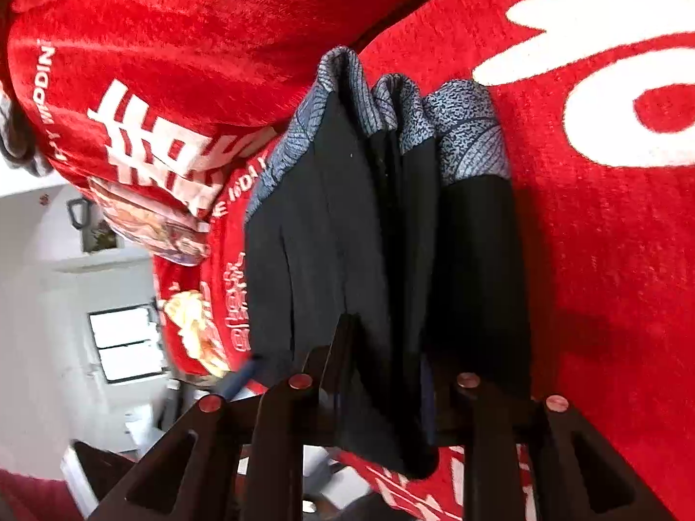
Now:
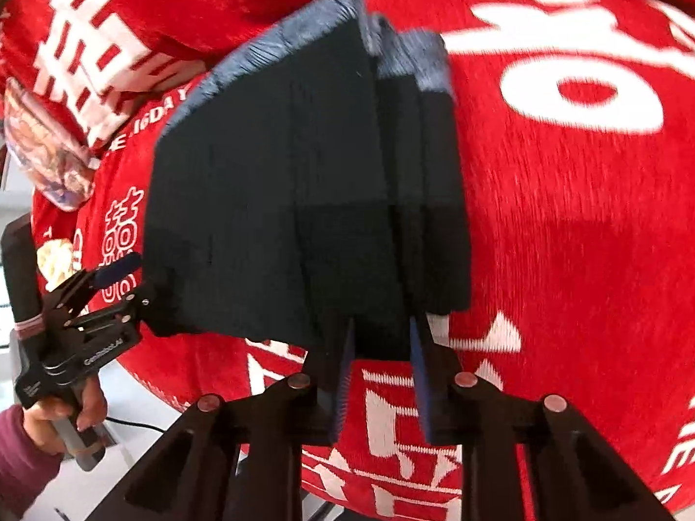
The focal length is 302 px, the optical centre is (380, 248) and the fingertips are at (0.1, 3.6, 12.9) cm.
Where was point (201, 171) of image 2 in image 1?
[280, 258]
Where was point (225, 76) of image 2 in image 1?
[276, 170]
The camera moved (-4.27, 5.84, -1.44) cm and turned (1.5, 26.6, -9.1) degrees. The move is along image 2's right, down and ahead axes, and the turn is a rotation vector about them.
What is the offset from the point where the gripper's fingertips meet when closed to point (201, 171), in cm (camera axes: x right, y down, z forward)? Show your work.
Match in image 1: (280, 258)
Lens distortion: too large to triangulate
Depth ≈ 17.9 cm
Right of the camera ≈ -12.5 cm
Down from the camera ≈ -5.4 cm
Offset = (right, down, depth) - fingertips = (-12.5, -5.4, 17.9) - (0.1, 3.6, 12.9) = (-12.6, -9.0, 5.0) cm
Is that point where the fingertips would close? no
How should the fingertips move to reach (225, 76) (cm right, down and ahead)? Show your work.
Match in image 1: (276, 170)
Lens distortion: too large to triangulate
Depth ≈ 16.3 cm
Right of the camera ≈ -10.7 cm
Down from the camera ≈ -11.9 cm
Offset = (right, down, depth) - fingertips = (-10.7, -11.9, 16.3) - (0.1, 3.6, 12.9) = (-10.8, -15.5, 3.4) cm
Is that point where the fingertips would close? no
